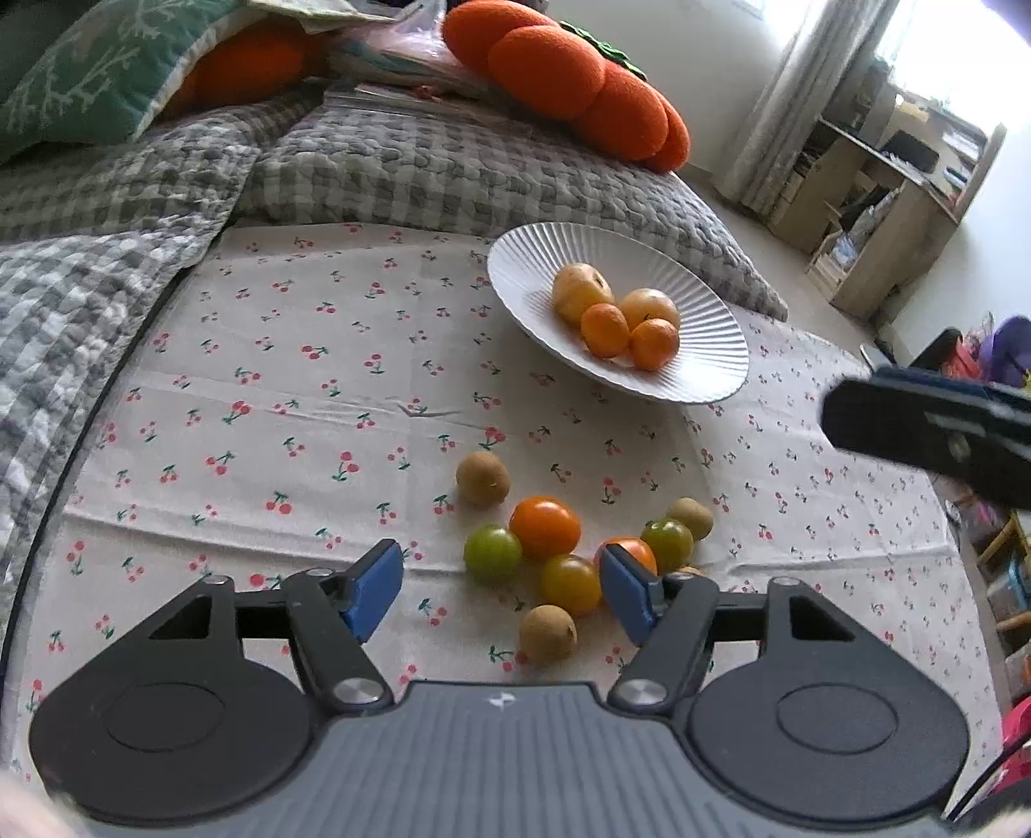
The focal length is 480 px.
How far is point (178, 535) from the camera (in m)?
0.196
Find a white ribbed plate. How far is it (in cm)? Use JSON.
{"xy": [707, 370], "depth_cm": 33.1}
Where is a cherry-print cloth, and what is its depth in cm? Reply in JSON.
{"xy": [295, 414], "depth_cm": 26.0}
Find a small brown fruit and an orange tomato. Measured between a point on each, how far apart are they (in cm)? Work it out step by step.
Small brown fruit: at (481, 476), depth: about 24.5 cm
Orange tomato: at (546, 525), depth: about 23.0 cm
Offset across the image: about 3.9 cm
Depth offset = 24.5 - 23.0 = 1.5 cm
Straight-line distance = sqrt(offset across the image^2 + depth offset^2) = sqrt(3.9^2 + 1.5^2) = 4.2 cm
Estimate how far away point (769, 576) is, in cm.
27.1
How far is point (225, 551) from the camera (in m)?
0.202
